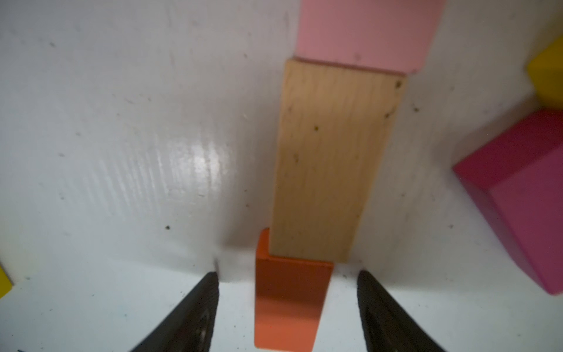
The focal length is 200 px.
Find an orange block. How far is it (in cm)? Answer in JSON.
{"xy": [292, 281], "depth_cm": 7.7}
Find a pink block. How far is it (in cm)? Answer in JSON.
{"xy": [511, 175], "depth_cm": 5.5}
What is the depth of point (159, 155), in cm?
7.2
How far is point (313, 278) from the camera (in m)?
0.076
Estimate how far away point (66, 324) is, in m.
0.113
